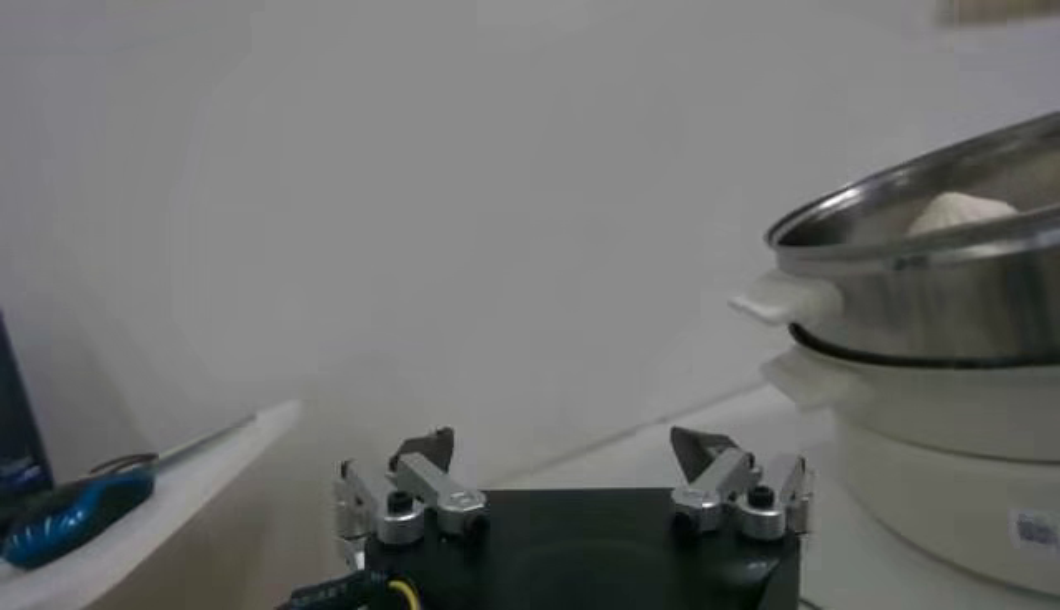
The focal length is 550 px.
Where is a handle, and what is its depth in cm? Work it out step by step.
Pixel: (785, 299)
Edge pixels: (731, 298), (842, 298)
Size in pixels = 842 − 731 = 111 px
Real size ≈ 7.1 cm
Distance = focal length × real size / size in pixels = 550 × 7.1 / 111 = 35.2 cm
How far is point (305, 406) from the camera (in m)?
0.69
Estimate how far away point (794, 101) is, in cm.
62.6
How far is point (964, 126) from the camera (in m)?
0.62
